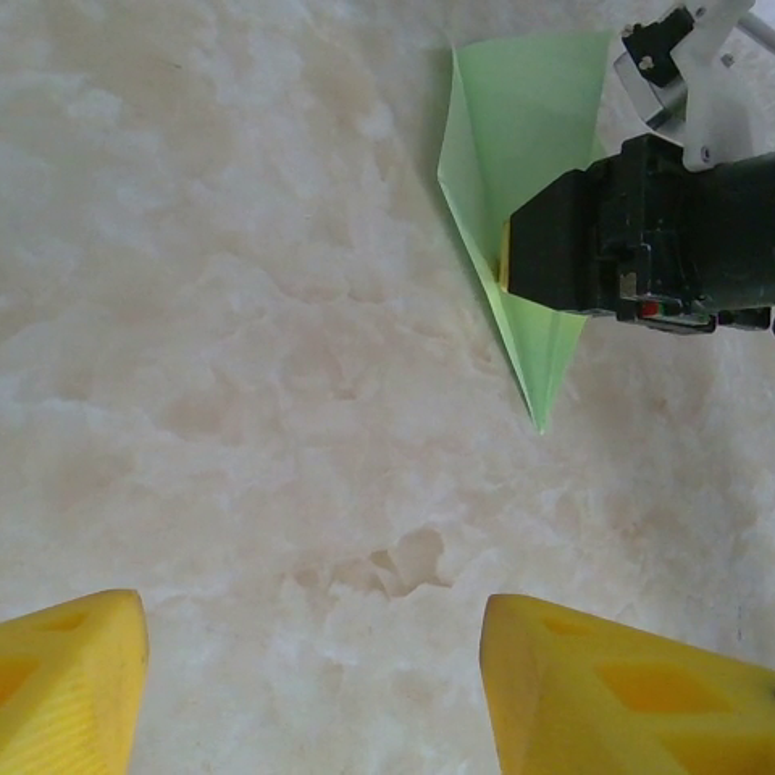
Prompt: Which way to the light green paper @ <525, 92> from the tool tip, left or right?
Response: Right.

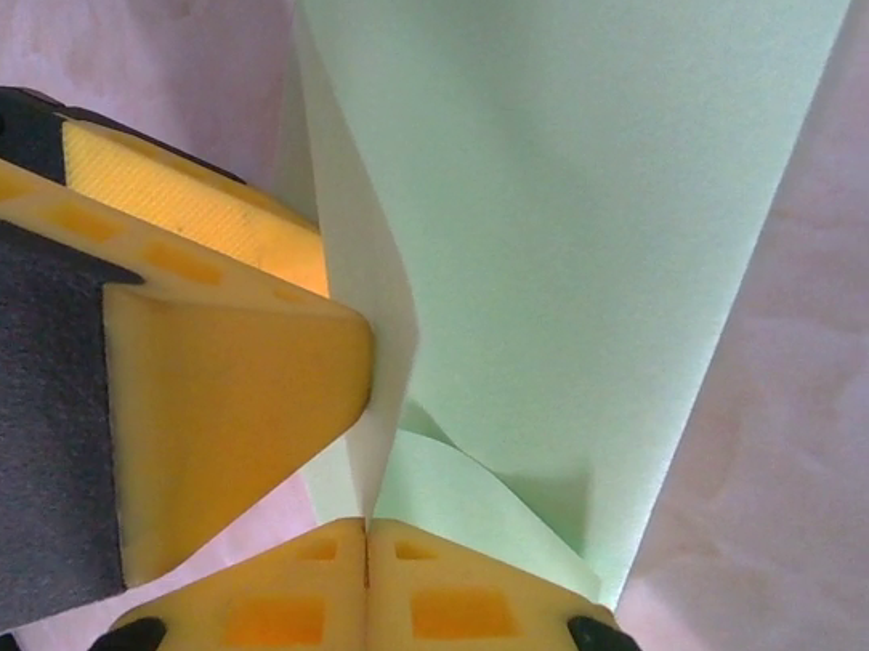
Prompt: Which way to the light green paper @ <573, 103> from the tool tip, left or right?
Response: Right.

